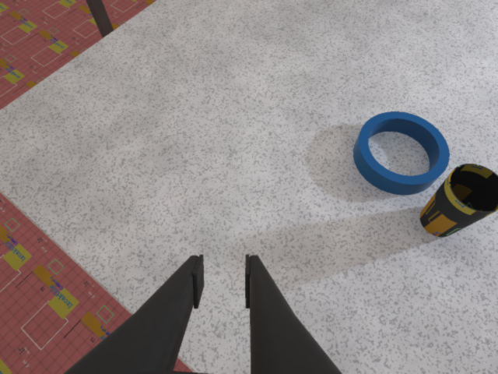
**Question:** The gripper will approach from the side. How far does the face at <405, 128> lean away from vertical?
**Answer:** 0 deg

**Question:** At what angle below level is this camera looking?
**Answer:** 61 deg

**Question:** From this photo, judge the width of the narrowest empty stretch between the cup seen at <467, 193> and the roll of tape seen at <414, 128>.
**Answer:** 15 millimetres

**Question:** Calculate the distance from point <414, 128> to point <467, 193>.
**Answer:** 100 millimetres

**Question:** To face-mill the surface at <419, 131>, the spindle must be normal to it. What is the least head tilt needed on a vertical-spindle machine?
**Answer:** 90 deg

